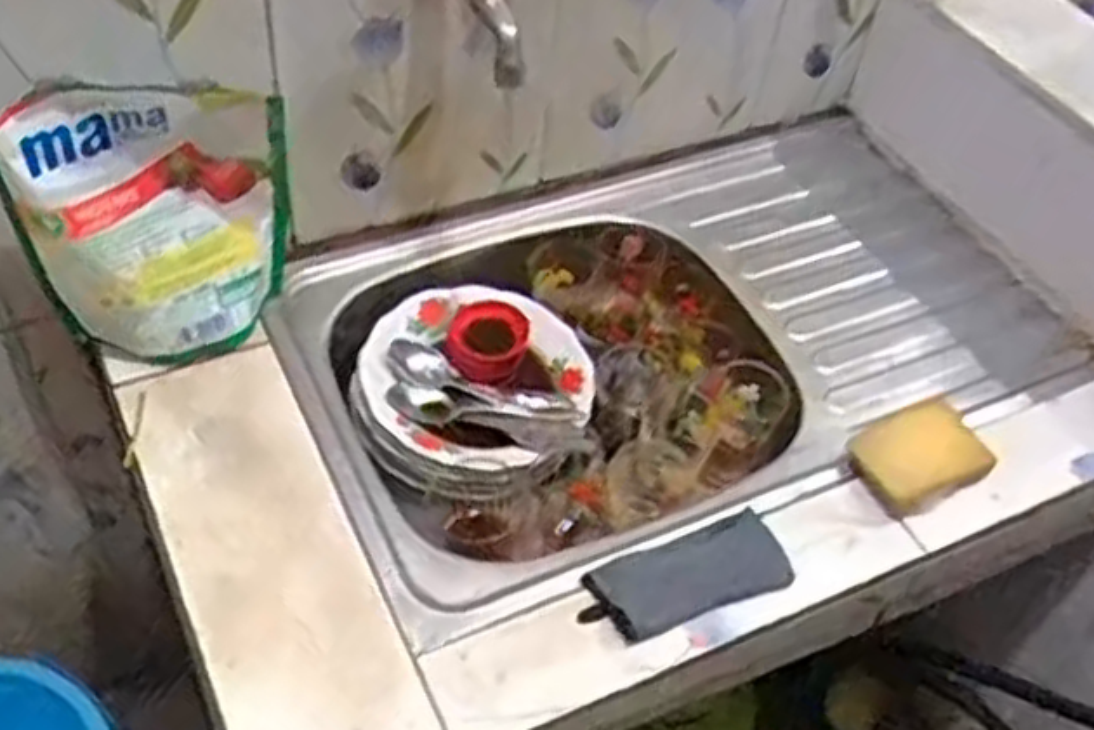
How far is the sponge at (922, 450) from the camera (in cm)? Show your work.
Endpoints: (865, 483), (969, 427)
Real span ≈ 9.9 cm
Apparent span = √((969 - 865)² + (483 - 427)²) = 118 px
Focal length ≈ 1150 px
Depth = focal length × real span / apparent span = 1150 × 9.9 / 118 = 96.5 cm
